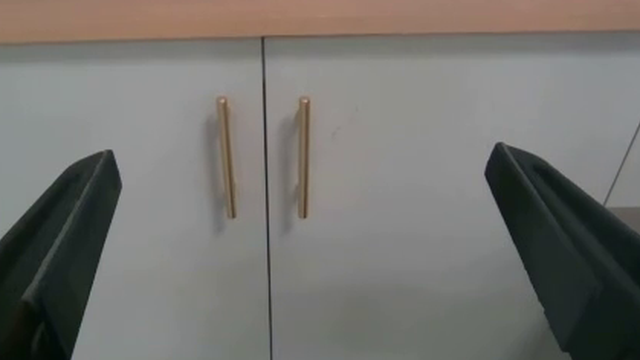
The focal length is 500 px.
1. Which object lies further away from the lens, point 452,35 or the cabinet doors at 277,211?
the cabinet doors at 277,211
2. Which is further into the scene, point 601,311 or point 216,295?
point 216,295
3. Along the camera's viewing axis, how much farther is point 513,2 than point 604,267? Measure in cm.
42.1 centimetres
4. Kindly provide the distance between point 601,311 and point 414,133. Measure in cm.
46.9 centimetres
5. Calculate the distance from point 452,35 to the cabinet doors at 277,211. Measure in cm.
27.0 centimetres
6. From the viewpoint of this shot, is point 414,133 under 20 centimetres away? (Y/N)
N
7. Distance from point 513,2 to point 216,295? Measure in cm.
49.8 centimetres
